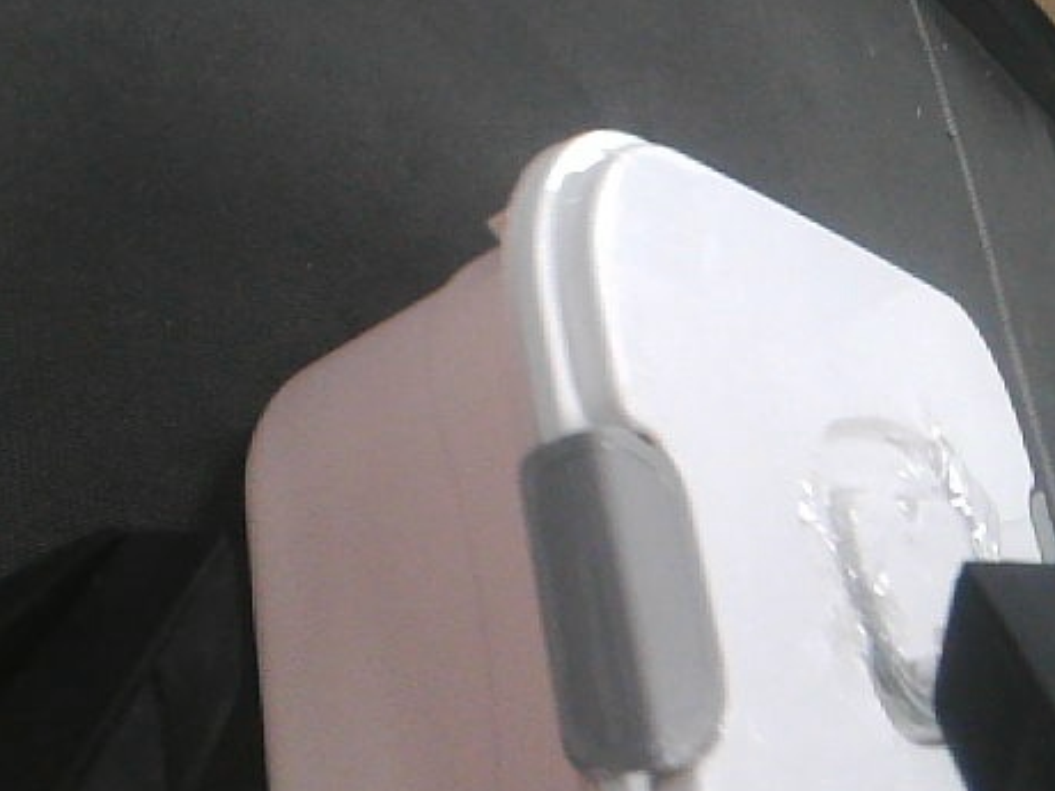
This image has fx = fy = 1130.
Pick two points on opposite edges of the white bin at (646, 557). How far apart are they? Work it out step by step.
Physical span ≈ 27.0 cm
Endpoints: (253, 557), (1037, 557)
Span in pixels = 1037 - 253 = 784 px
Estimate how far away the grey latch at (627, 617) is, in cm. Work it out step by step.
Physical span ≈ 6.5 cm
Endpoints: (597, 432), (653, 771)
Span in pixels = √((653 - 597)² + (771 - 432)²) = 344 px
Distance from the camera = focal length × physical span / span in pixels = 1130 × 6.5 / 344 = 21.4 cm
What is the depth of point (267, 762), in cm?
31.7
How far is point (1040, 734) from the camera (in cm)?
9.2
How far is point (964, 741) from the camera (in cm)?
10.9
